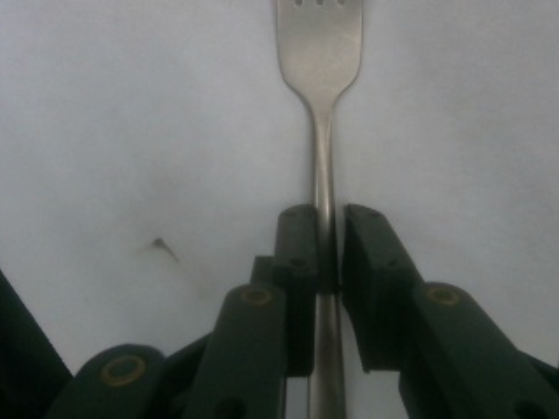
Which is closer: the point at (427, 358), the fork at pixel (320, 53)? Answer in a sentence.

Between the point at (427, 358) and the fork at pixel (320, 53), the one more in the foreground is the point at (427, 358).

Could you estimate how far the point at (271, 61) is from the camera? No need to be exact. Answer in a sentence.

The point at (271, 61) has a depth from the camera of 0.11 m.

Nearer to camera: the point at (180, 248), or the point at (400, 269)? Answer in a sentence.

When the point at (180, 248) and the point at (400, 269) are compared by distance to the camera, the closer is the point at (400, 269).

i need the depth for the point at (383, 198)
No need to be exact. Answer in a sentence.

The camera is separated from the point at (383, 198) by 0.11 m.

